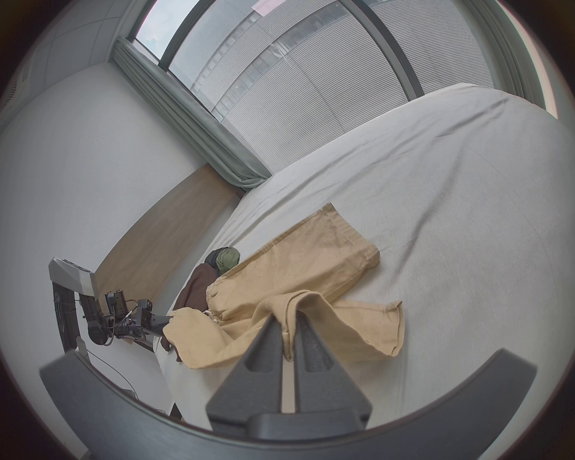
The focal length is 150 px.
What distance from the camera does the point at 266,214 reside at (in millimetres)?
680

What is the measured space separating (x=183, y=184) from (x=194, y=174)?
151 mm

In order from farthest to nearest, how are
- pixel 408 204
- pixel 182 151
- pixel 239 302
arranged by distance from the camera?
pixel 182 151
pixel 239 302
pixel 408 204

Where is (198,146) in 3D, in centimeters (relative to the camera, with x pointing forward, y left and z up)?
(114.9, 78.1, 73.6)

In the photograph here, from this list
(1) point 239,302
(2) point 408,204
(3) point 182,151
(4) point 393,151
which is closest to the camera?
(2) point 408,204

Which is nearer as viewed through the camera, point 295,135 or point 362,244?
point 362,244

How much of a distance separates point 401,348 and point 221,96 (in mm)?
1648

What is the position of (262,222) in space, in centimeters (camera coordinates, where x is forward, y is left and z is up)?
(66.0, 10.4, 3.6)

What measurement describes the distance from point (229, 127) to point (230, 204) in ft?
2.25

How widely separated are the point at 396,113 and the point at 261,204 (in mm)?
903

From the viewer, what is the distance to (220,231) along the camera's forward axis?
1073 mm

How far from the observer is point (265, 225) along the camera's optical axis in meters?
0.62

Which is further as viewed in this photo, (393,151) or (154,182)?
(154,182)

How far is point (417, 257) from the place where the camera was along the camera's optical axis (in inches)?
7.04

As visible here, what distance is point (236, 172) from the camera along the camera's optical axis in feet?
4.24

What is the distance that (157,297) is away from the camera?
0.71 m

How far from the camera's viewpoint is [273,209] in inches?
26.38

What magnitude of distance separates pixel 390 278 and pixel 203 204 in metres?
1.28

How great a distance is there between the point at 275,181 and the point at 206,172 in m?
0.67

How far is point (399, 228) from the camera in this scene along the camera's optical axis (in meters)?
0.23

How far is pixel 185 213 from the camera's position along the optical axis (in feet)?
3.32

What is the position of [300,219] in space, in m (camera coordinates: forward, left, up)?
(0.468, -0.040, 0.032)

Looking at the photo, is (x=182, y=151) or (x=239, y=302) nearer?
(x=239, y=302)
